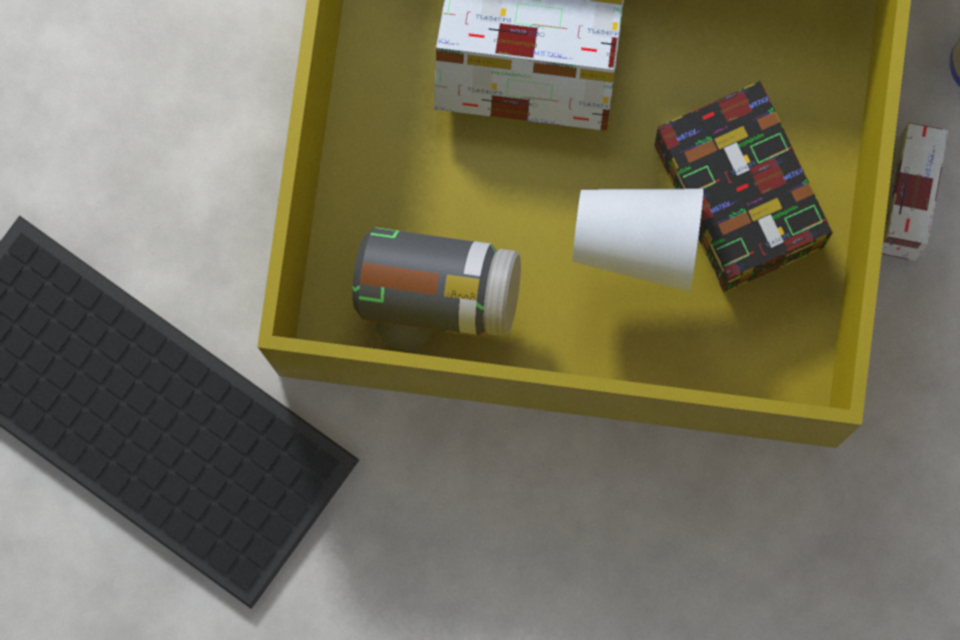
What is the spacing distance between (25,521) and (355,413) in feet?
0.809

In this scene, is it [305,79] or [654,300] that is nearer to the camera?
[305,79]

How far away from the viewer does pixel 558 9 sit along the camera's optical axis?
2.119 m

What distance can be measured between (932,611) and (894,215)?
0.924ft

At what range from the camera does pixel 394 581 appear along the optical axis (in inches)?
84.49

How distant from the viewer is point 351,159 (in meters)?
2.184

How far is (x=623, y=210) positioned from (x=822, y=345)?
0.664 ft

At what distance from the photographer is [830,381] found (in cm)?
215.6

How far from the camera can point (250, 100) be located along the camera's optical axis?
86.37 inches

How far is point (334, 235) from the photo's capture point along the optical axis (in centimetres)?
217.6

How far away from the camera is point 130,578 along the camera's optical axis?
2.150 metres

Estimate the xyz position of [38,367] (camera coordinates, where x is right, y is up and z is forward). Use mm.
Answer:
(-313, -34, 2154)

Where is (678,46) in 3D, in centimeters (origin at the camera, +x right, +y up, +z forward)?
(14.3, 19.7, 219.0)

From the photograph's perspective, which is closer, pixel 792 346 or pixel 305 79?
pixel 305 79

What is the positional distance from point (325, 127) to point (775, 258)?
0.341 meters

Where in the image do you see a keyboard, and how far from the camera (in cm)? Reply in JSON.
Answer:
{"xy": [155, 420], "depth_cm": 214.7}

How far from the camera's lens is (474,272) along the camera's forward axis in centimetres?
206.7
